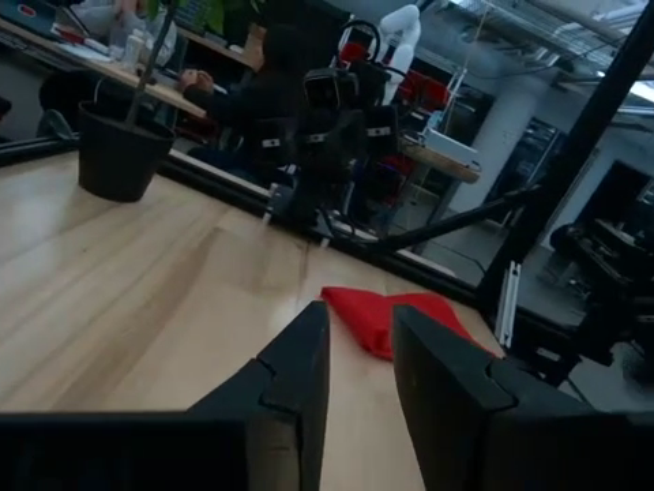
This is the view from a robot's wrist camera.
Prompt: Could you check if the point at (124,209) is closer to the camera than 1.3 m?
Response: yes

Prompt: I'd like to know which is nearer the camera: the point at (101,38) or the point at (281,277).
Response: the point at (281,277)

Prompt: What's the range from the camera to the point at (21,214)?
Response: ~0.449 m

